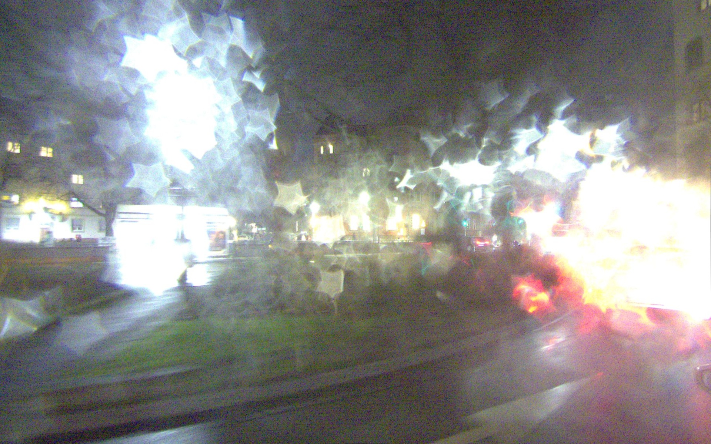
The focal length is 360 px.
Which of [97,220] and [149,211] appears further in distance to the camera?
[97,220]

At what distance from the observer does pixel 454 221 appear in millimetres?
10567

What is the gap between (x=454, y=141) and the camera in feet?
33.5

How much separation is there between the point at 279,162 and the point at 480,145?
13.1 m

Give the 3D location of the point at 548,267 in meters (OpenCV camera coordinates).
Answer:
(5.23, 1.13, 10.03)

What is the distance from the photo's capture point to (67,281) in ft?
22.1

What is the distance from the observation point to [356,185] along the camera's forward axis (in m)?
57.3

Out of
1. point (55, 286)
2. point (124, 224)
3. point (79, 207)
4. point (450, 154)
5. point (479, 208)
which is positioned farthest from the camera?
point (479, 208)

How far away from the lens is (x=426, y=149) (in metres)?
10.2

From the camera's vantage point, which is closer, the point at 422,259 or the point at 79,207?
the point at 422,259

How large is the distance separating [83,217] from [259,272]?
53682 mm

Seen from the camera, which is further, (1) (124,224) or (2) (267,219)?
(1) (124,224)

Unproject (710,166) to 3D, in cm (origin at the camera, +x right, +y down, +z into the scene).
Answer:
(1879, -299, 1943)

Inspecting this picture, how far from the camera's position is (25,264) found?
737 centimetres

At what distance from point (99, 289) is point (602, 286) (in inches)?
382

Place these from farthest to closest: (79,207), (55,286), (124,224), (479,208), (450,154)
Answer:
1. (479,208)
2. (79,207)
3. (124,224)
4. (450,154)
5. (55,286)

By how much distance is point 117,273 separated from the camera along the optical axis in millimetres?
8343

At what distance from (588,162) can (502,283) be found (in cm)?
8533

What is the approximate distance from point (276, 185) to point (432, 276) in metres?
3.91

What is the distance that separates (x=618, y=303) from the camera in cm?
615

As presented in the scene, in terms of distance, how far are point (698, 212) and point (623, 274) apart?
24.6 m

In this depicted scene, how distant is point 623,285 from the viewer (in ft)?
20.1

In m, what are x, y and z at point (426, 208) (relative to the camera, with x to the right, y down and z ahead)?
(10.51, -2.41, 55.80)
